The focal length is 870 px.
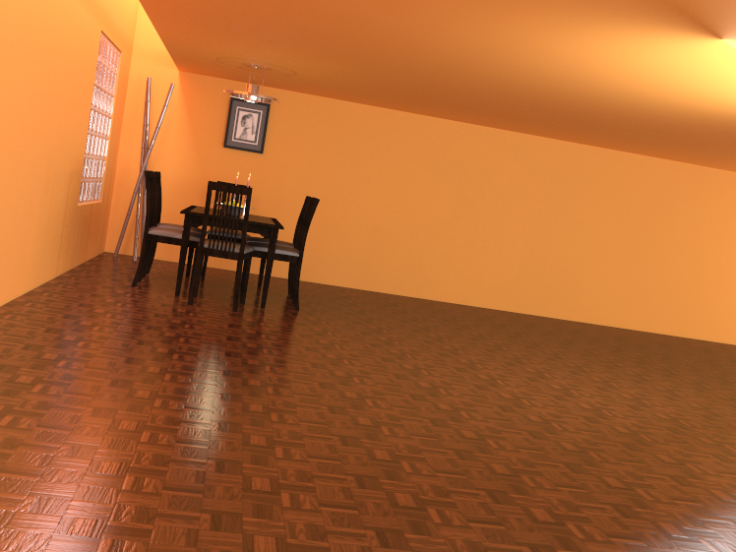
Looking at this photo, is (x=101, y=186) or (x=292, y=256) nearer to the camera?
(x=292, y=256)

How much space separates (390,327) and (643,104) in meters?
2.21

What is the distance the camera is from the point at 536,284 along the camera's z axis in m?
8.53

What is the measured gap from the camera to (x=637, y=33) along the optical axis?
3.68 m

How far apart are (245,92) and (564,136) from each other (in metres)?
3.12

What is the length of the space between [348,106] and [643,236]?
3.17 m

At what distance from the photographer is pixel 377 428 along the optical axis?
329 centimetres

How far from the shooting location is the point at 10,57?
13.1ft

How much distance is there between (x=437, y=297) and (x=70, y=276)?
3653 millimetres

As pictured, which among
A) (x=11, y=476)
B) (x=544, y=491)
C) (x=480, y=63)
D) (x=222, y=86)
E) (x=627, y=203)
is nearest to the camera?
(x=11, y=476)

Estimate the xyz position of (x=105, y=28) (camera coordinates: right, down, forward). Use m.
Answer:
(-1.89, -1.78, 6.27)

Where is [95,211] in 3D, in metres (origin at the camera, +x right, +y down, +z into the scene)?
(-2.20, -0.53, 7.07)

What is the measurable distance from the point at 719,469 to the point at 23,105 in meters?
3.62

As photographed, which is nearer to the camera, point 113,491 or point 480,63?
point 113,491

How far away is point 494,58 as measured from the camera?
4.77 metres

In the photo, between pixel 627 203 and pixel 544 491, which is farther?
pixel 627 203

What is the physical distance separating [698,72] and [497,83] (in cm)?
157

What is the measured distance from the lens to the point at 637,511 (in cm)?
279

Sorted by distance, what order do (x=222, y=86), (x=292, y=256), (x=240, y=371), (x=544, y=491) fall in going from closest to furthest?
(x=544, y=491)
(x=240, y=371)
(x=292, y=256)
(x=222, y=86)

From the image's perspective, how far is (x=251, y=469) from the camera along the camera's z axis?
258 centimetres

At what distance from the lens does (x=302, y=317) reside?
585 centimetres

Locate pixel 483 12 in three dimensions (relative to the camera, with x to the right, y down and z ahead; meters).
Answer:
(0.50, -1.13, 3.75)

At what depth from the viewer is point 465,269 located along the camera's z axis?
331 inches
